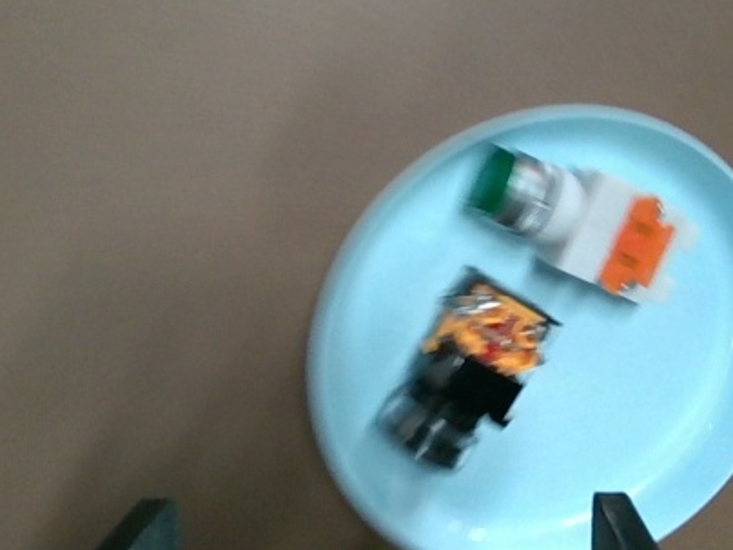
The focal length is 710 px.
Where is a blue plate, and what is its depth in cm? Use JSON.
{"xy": [648, 400], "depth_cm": 28.5}
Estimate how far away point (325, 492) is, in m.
0.271
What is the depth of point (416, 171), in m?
0.243
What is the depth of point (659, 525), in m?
0.286
